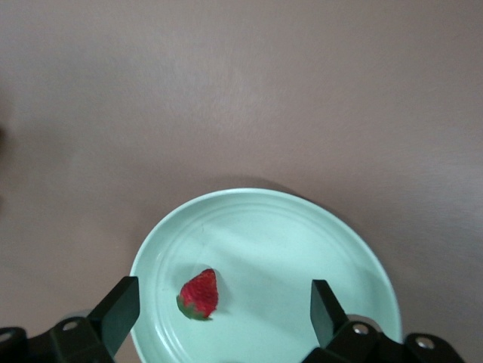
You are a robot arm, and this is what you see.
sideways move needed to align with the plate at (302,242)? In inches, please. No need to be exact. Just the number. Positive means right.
+2
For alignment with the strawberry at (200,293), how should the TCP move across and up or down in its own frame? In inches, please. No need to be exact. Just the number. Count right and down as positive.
[-1, +1]
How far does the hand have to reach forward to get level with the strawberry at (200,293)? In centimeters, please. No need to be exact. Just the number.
6
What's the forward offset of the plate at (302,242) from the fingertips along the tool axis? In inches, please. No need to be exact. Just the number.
2
